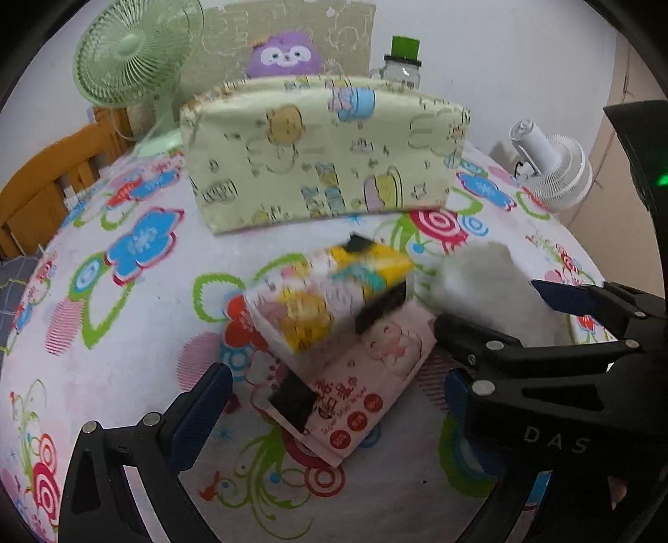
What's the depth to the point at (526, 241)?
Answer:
20.3 centimetres
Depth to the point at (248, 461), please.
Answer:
9.2 centimetres
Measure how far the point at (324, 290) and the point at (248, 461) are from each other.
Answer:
8.6 centimetres
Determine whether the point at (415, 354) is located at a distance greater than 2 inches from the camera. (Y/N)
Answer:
Y
